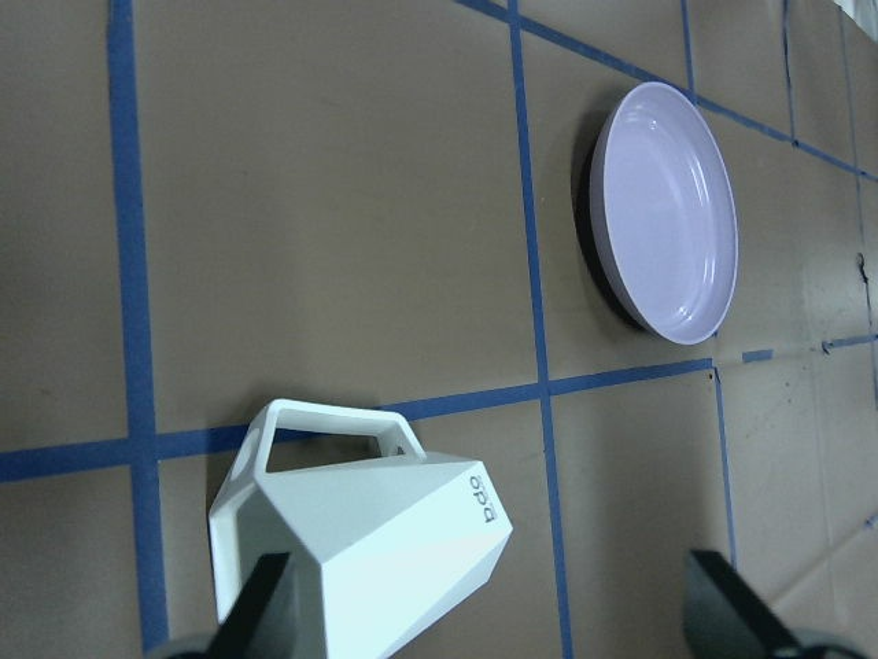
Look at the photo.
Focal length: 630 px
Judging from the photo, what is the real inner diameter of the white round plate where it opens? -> About 19 centimetres
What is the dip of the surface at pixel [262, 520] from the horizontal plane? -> About 86 degrees
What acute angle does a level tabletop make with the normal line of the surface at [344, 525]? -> About 38 degrees
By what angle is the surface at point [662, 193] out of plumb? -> About 90 degrees
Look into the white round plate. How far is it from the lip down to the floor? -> About 2 centimetres
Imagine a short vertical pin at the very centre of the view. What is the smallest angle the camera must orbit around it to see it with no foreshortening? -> About 48 degrees
